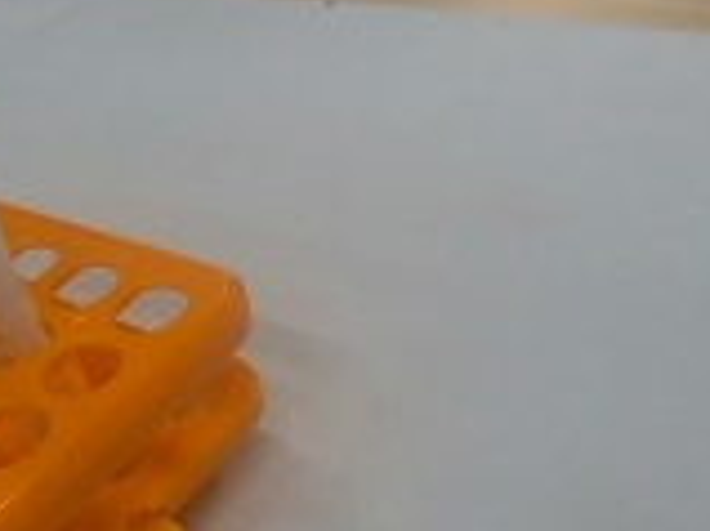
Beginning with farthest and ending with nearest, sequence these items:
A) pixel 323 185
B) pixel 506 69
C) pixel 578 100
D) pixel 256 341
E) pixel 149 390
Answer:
pixel 506 69, pixel 578 100, pixel 323 185, pixel 256 341, pixel 149 390

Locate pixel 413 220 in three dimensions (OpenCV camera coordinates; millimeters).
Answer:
(18, -14, 318)

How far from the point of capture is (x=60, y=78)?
45.1 centimetres

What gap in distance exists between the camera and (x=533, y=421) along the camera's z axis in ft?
0.793

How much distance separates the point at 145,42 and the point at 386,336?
0.264 m

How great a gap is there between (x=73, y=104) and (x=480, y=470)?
27.6cm

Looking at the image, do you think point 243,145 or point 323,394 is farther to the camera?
point 243,145

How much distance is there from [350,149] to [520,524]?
178mm

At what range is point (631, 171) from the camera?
0.325 metres

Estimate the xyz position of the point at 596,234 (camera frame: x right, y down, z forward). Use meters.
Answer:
(0.071, -0.009, 0.300)

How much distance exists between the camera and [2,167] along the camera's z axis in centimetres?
38.6

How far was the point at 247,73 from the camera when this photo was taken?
0.427 meters

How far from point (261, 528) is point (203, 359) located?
0.146ft

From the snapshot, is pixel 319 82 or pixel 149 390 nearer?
pixel 149 390

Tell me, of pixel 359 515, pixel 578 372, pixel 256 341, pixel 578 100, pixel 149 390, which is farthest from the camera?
pixel 578 100

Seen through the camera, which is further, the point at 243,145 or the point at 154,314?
the point at 243,145

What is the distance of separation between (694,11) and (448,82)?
0.137 meters

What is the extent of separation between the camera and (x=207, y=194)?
0.348m

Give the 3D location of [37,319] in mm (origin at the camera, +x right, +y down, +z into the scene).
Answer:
(-72, 12, 212)

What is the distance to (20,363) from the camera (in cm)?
20.7

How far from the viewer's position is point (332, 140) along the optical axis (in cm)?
36.9

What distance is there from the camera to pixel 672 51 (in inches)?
15.34

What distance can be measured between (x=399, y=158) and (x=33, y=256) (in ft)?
0.454
